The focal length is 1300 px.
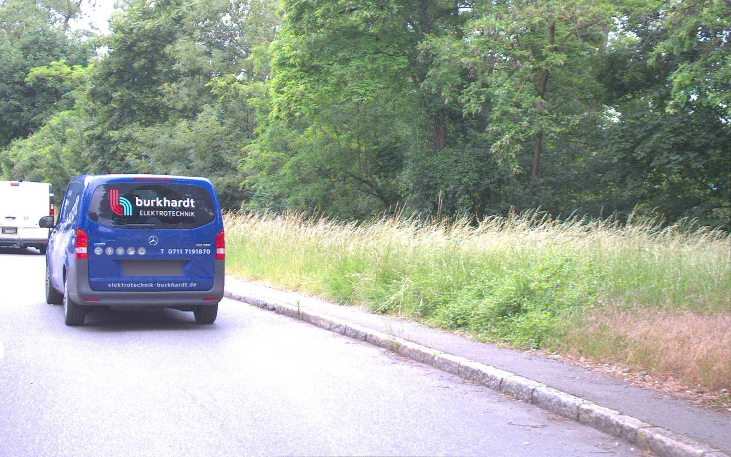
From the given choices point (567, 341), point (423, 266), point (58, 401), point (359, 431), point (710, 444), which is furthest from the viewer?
point (423, 266)

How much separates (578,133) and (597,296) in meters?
19.5

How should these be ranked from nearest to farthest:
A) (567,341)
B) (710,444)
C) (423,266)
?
(710,444) → (567,341) → (423,266)

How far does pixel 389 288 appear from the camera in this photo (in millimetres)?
17997

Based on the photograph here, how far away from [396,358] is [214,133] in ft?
97.5

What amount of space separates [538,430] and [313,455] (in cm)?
175

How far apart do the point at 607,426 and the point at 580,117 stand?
28.6 m

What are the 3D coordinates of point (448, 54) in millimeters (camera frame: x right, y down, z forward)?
(2081, -4116, 31875)

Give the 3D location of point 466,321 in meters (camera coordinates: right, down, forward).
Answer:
(1.22, 1.15, 15.36)

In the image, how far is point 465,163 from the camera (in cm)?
3104

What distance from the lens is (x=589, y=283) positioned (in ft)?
46.4

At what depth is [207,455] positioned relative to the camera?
8194 mm

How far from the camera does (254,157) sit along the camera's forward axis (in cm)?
4347

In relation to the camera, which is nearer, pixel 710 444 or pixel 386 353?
pixel 710 444

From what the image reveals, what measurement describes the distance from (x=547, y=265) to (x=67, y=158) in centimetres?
4450

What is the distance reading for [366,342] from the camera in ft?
48.6

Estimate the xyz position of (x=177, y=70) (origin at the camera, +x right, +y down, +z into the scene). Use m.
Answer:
(-6.49, -5.34, 45.65)

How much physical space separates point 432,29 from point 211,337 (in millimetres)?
17662

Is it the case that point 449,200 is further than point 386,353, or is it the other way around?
point 449,200

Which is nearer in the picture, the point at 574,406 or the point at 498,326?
the point at 574,406

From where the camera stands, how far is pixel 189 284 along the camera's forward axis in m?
15.1

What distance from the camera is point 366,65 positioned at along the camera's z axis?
30.4 meters

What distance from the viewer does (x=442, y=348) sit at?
13273mm
